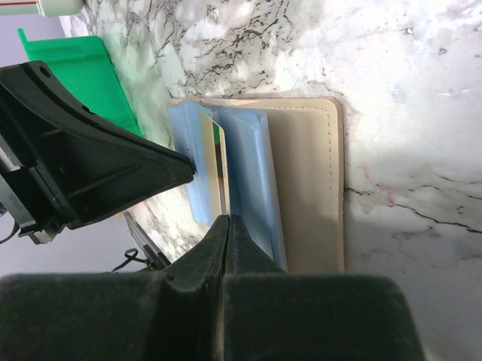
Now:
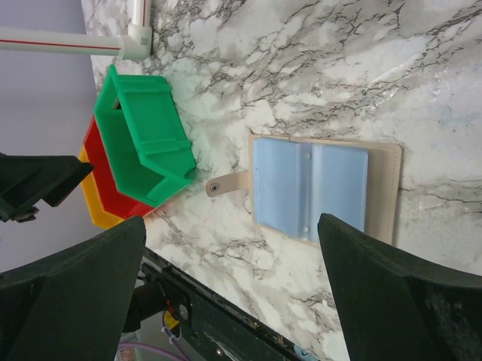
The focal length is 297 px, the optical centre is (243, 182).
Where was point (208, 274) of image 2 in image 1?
hidden
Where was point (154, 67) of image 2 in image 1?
[91, 21]
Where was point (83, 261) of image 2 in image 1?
on the gripper
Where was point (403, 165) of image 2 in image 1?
[347, 142]
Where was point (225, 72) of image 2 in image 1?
[132, 10]
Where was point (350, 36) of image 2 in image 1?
out of view
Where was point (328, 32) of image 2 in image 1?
out of view
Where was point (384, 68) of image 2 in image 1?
out of view
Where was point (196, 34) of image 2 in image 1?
out of view
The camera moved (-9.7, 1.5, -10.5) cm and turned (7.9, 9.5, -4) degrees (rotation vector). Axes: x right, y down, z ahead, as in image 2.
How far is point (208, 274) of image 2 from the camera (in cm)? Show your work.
In image 1: hidden, so can't triangulate
Depth by eye ≈ 45.7 cm
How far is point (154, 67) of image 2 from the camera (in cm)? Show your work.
In image 1: (91, 21)
Lens distortion: small
Without the rotation = (91, 21) rotated by (-7.9, -9.5, 4) degrees = (47, 46)
Disparity in x = 47 − 154 = -107 px
Pixels from centre = 47 − 243 = -196 px
Depth = (focal length × move right − pixels from centre × move ahead) ÷ disparity = (297 × (-9.7) − (-196) × (-10.5)) ÷ (-107) = (-2880.9 − 2058) ÷ (-107) = -4938.9 ÷ (-107) = 46.2 cm
